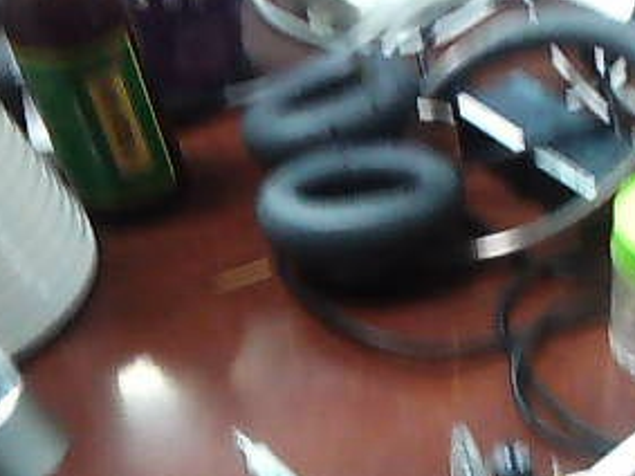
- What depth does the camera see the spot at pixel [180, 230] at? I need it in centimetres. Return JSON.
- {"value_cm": 56.5}
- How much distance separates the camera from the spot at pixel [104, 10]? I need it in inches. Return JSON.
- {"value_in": 20.0}
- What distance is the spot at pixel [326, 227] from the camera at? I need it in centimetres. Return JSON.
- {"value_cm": 46.7}
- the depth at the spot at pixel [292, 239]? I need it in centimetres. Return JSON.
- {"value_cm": 47.5}
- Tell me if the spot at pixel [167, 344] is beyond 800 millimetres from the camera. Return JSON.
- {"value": false}
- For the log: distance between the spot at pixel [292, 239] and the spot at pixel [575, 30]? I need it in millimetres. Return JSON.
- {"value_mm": 207}
